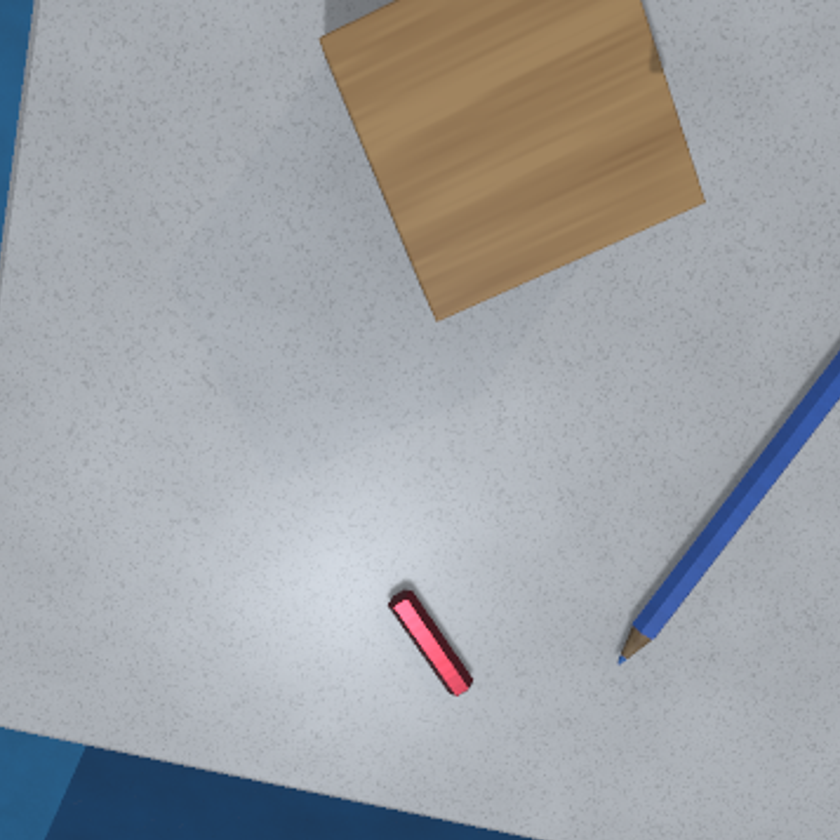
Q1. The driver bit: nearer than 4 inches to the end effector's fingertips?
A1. No

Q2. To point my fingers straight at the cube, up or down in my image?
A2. up

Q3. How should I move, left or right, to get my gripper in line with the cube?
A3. right

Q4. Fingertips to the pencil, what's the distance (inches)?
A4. 9.2

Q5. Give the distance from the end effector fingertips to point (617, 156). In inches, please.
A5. 6.7

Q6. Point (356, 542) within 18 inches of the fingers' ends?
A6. Yes

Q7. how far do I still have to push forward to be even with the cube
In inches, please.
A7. 5.9

